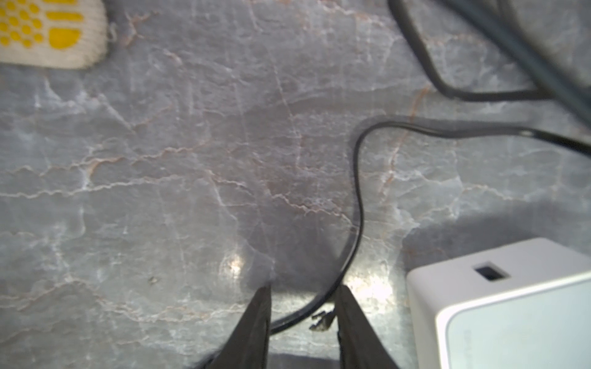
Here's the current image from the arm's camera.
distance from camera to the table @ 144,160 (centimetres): 8.4
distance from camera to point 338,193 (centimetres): 8.8
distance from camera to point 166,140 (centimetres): 8.2
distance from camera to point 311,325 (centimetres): 10.1
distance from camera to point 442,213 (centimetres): 9.1
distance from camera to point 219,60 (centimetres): 7.7
